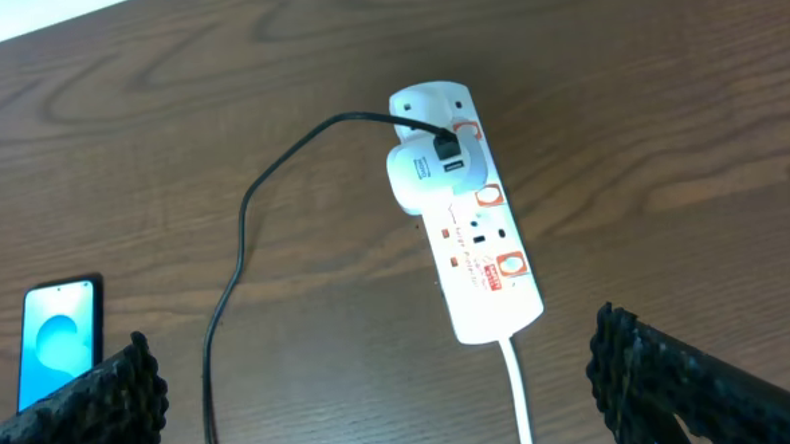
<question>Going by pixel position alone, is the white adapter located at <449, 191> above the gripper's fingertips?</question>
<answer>Yes</answer>
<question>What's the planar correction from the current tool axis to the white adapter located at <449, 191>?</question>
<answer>0.060 metres right; 0.043 metres down</answer>
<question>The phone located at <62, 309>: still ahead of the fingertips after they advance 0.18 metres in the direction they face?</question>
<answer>Yes</answer>
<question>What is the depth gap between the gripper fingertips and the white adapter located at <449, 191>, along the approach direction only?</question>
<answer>Around 0.208 metres</answer>
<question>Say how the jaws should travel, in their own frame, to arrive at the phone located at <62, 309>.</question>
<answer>0.266 metres left; 0.169 metres down; 0.237 metres forward</answer>
